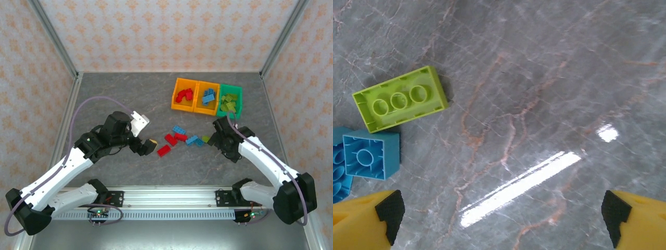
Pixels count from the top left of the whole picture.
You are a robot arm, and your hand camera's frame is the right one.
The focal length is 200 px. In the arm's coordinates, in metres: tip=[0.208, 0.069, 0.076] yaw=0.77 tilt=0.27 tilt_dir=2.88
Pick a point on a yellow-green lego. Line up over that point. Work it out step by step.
Yellow-green lego: at (401, 99)
Where the gripper would land: (514, 149)
Gap right in the image ≈ -0.083 m
Gap up in the image ≈ 0.040 m
Image right, in the arm's axes = (cos(yaw), sin(yaw)) = (cos(0.77), sin(0.77)) = (0.718, 0.696)
Image up, in the arm's axes = (-sin(yaw), cos(yaw)) = (-0.696, 0.718)
Move = gap right × image right + gap up × image up = -0.083 × (0.718, 0.696) + 0.040 × (-0.696, 0.718) = (-0.087, -0.029) m
New position = tip + move = (0.208, 0.069) + (-0.087, -0.029) = (0.121, 0.040) m
Length of the move = √((-0.087)² + (-0.029)²) = 0.092 m
Lined up to begin with (within 0.02 m)? 0.092 ≥ 0.02, so no
